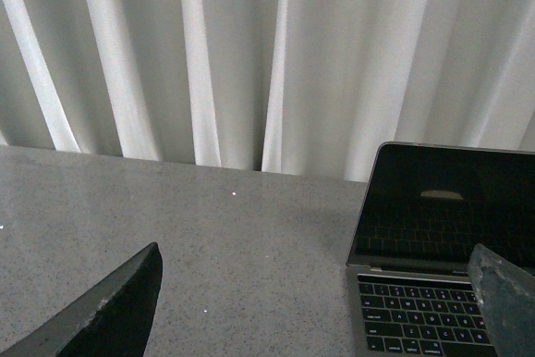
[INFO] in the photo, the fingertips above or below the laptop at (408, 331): above
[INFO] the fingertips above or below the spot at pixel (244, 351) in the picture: above
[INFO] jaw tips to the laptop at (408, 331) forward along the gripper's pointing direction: 18 cm
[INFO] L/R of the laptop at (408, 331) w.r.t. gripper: right
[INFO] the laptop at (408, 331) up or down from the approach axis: down
